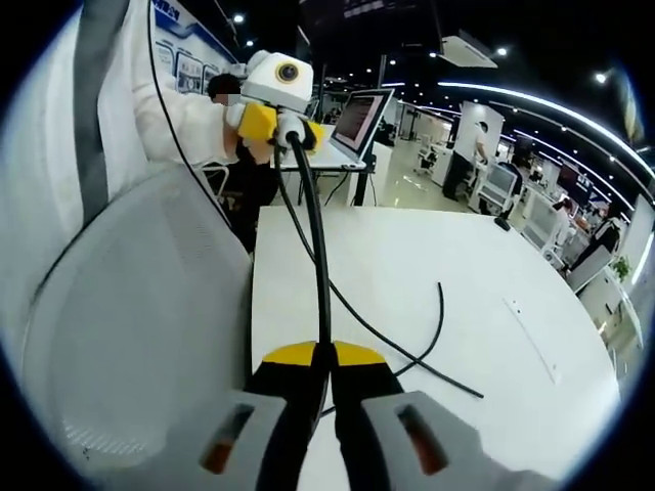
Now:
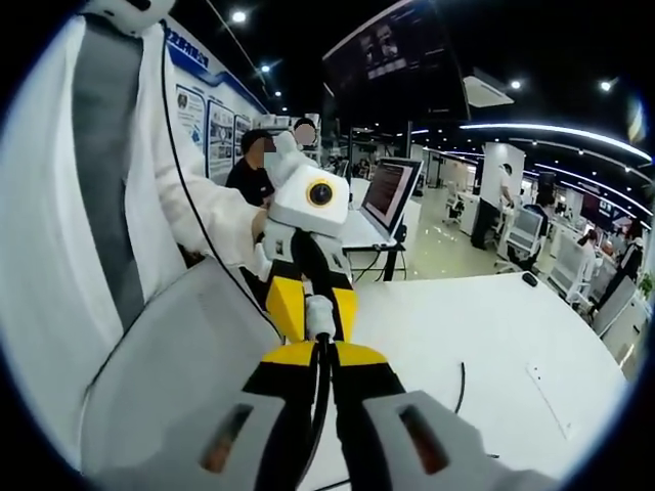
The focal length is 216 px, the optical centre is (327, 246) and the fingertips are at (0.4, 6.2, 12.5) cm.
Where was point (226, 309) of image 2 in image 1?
[191, 216]
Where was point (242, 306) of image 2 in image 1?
[207, 216]
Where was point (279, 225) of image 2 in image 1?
[249, 98]
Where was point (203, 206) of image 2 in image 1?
[174, 107]
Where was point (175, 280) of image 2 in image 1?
[141, 182]
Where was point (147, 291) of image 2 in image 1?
[113, 188]
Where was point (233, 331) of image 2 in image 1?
[198, 241]
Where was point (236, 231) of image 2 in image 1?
[206, 125]
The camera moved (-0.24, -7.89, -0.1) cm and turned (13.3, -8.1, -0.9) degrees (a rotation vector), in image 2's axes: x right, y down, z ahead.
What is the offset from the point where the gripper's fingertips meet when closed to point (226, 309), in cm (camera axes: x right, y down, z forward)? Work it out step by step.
In image 1: (191, 216)
Lens distortion: too large to triangulate
Depth ≈ 30.2 cm
Right of the camera ≈ -15.8 cm
Down from the camera ≈ 9.8 cm
From the fingertips = (right, down, depth) - fingertips = (-15.8, 9.8, 30.2) - (0.4, 6.2, 12.5) = (-16.2, 3.6, 17.7) cm
Between the fingers? no
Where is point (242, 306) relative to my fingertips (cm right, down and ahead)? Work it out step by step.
In image 1: (207, 216)
Lens distortion: too large to triangulate
Depth ≈ 34.3 cm
Right of the camera ≈ -14.8 cm
Down from the camera ≈ 10.3 cm
From the fingertips = (right, down, depth) - fingertips = (-14.8, 10.3, 34.3) - (0.4, 6.2, 12.5) = (-15.2, 4.1, 21.8) cm
Between the fingers? no
